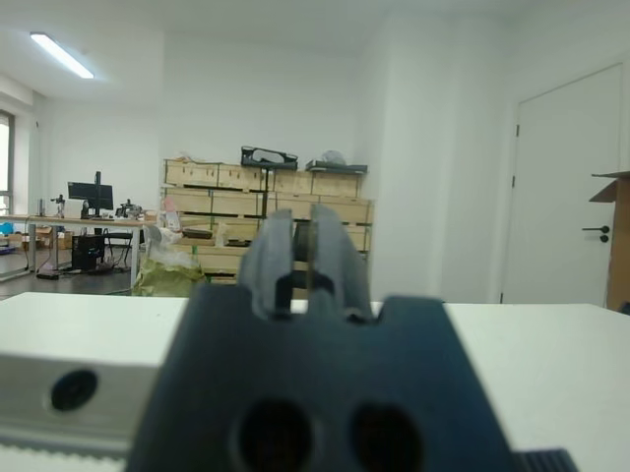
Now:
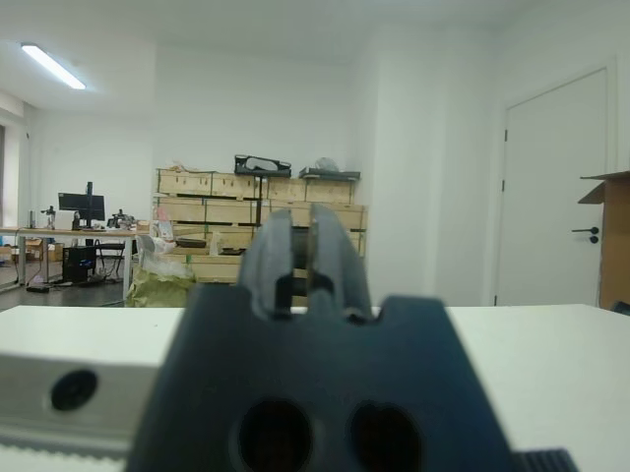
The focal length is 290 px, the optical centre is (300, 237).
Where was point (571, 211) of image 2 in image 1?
[581, 210]
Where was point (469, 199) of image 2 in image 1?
[477, 194]
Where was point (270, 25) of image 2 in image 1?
[279, 14]
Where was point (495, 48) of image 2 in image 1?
[509, 40]
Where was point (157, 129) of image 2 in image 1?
[165, 119]
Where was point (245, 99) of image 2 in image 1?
[253, 90]
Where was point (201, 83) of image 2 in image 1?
[209, 73]
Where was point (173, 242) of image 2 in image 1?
[180, 233]
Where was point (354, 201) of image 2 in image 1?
[361, 194]
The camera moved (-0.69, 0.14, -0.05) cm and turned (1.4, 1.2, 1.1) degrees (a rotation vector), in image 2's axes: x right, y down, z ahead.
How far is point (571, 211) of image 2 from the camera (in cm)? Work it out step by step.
Match in image 1: (581, 210)
Lens distortion: small
Without the rotation = (581, 210) rotated by (-1.4, -1.2, -1.1) degrees = (568, 212)
Shift in x = 568 - 571 = -3 px, too small to triangulate
Depth: about 203.6 cm
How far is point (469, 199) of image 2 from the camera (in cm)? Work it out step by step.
Match in image 1: (477, 194)
Lens distortion: small
Without the rotation = (477, 194) rotated by (-1.4, -1.2, -1.1) degrees = (467, 198)
Shift in x = 467 - 469 = -2 px, too small to triangulate
Depth: about 282.9 cm
